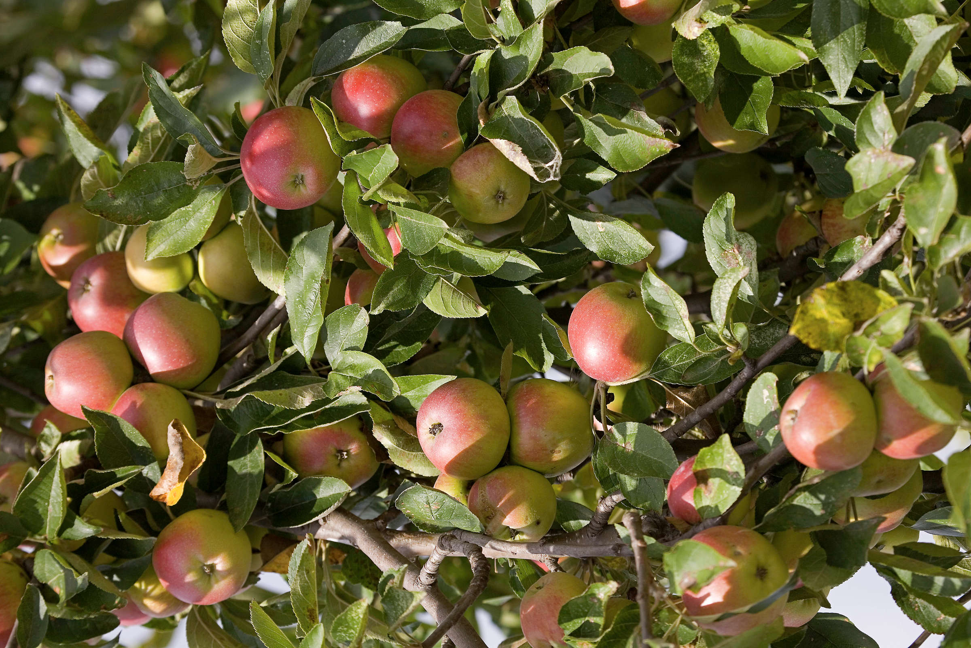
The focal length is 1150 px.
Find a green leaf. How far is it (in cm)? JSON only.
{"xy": [308, 286], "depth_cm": 87.6}
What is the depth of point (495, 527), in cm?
86.5
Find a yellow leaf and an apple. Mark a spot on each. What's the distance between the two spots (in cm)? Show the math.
Yellow leaf: at (837, 313), depth ≈ 72.8 cm
Apple: at (738, 581), depth ≈ 74.9 cm
Difference in the image plane ≈ 18.3 cm
Depth difference = 74.9 - 72.8 = 2.1 cm
Straight-line distance = √(difference in the image plane² + depth difference²) = √(18.3² + 2.1²) = 18.4 cm
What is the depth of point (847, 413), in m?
0.719
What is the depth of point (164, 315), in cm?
100.3
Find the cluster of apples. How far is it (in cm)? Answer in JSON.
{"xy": [502, 430], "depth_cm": 89.5}
